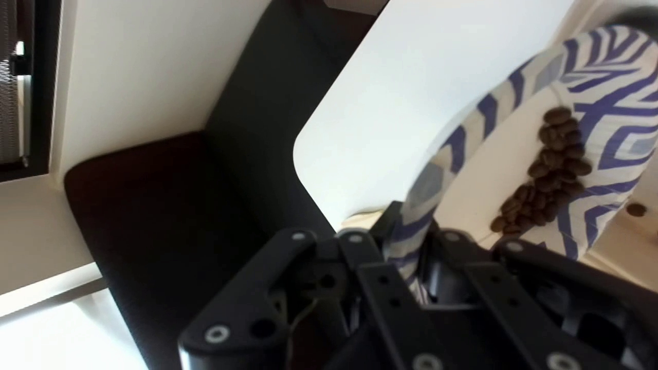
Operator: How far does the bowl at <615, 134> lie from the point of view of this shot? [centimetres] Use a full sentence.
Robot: The bowl at <615, 134> has a depth from the camera of 17.9 cm.
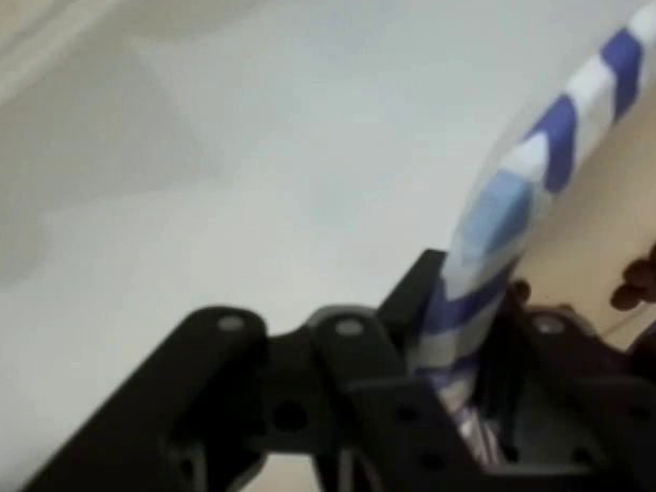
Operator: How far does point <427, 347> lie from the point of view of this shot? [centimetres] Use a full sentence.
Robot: Point <427, 347> has a depth from the camera of 13.5 cm.
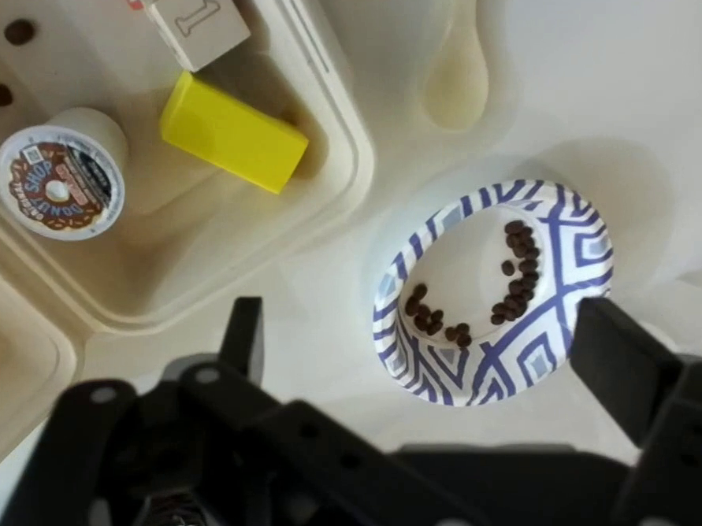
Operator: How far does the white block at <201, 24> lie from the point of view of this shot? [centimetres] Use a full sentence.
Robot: The white block at <201, 24> has a depth from the camera of 24.0 cm.
